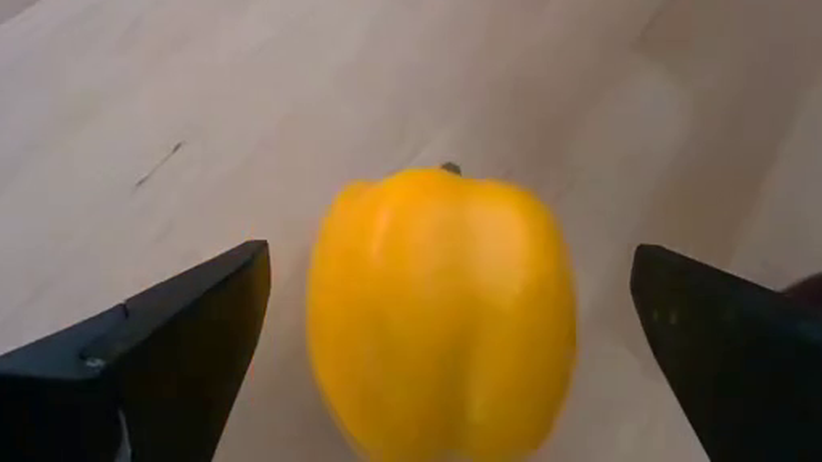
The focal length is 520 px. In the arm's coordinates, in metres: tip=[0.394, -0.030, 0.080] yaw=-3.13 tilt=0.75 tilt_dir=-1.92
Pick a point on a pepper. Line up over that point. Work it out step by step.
Pepper: pixel (441, 309)
Where the gripper would land: (400, 283)
Gap right in the image ≈ 0.011 m
Gap up in the image ≈ -0.006 m
Image right, in the arm's axes = (cos(yaw), sin(yaw)) = (cos(-3.13), sin(-3.13)) = (-1.000, -0.012)
Image up, in the arm's axes = (-sin(yaw), cos(yaw)) = (0.012, -1.000)
Move = gap right · image right + gap up · image up = 0.011 · (-1.000, -0.012) + (-0.006) · (0.012, -1.000) = (-0.011, 0.006) m
Goal = tip + move = (0.394, -0.030) + (-0.011, 0.006) = (0.383, -0.024) m
Distance to move = √((-0.011)² + 0.006²) = 0.013 m
Already lined up (within 0.02 m)? 0.013 < 0.02, so yes
